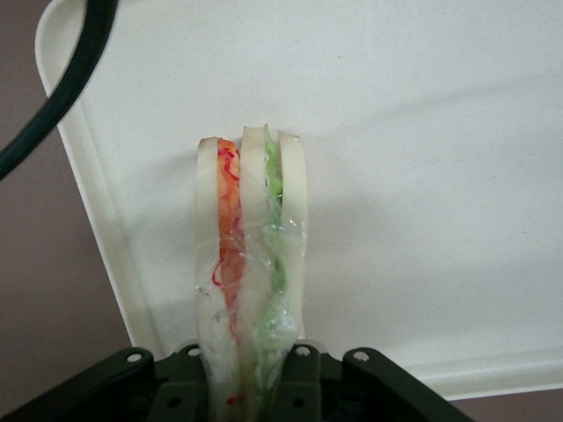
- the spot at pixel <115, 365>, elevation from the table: 11 cm
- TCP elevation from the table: 5 cm
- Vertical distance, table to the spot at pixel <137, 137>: 0 cm
